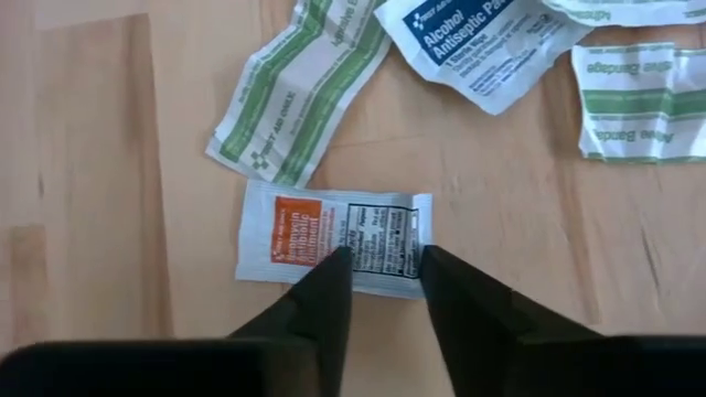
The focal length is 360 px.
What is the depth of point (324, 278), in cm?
8.1
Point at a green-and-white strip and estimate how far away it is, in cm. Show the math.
Position in the image: (307, 73)
Opposite edges: (256, 53), (345, 108)
Apparent span = √((345 - 256)² + (108 - 53)²) = 105 px
Real span ≈ 3.5 cm
Depth = focal length × real span / apparent span = 360 × 3.5 / 105 = 12.0 cm
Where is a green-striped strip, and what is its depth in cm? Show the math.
Position in the image: (356, 62)
Opposite edges: (279, 182), (378, 23)
Apparent span = √((378 - 279)² + (182 - 23)²) = 187 px
Real span ≈ 6.0 cm
Depth = focal length × real span / apparent span = 360 × 6.0 / 187 = 11.6 cm
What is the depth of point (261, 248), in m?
0.12
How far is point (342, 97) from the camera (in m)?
0.11
